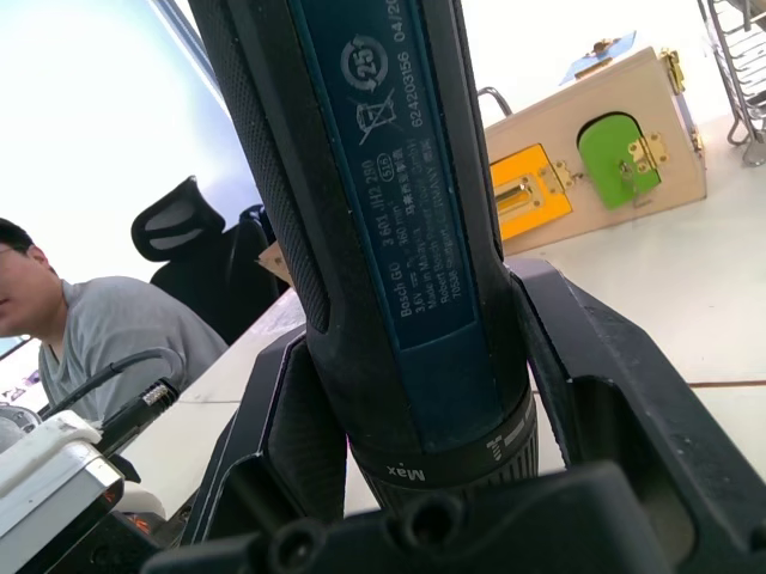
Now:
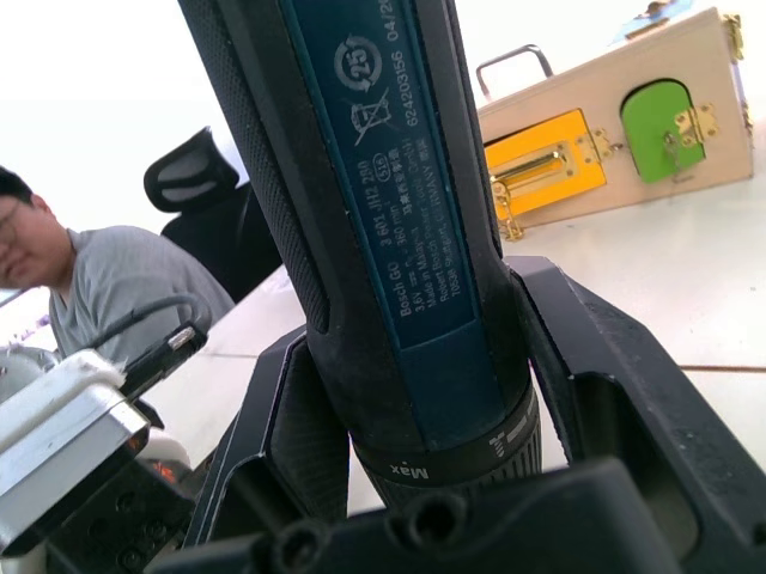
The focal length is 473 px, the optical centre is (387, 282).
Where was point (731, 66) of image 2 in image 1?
[674, 97]
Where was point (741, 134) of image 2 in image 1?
[691, 158]
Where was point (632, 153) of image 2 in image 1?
[592, 182]
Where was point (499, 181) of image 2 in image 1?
hidden
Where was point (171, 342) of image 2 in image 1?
[146, 398]
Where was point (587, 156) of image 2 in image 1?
[551, 186]
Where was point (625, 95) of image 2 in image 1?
[580, 128]
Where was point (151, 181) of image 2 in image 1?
[138, 231]
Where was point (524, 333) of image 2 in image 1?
on the gripper
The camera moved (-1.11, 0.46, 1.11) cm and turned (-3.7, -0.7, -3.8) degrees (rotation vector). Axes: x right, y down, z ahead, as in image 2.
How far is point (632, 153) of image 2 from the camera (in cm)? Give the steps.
In image 1: (592, 182)
Lens distortion: small
Corrected for the turn = (592, 182) rotated by (3.7, 0.7, 3.8) degrees = (609, 163)
Disparity in x = 609 - 632 = -23 px
Pixels from centre = 609 - 387 = 222 px
Depth = (focal length × move right - pixels from centre × move ahead) / disparity = (473 × (-1.11) - 222 × 1.11) / (-23) = (-525.03 - 246.42) / (-23) = -771.45 / (-23) = 33.5 cm
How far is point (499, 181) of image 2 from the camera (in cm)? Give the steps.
In image 1: hidden, so can't triangulate
Estimated depth ≈ 38.2 cm
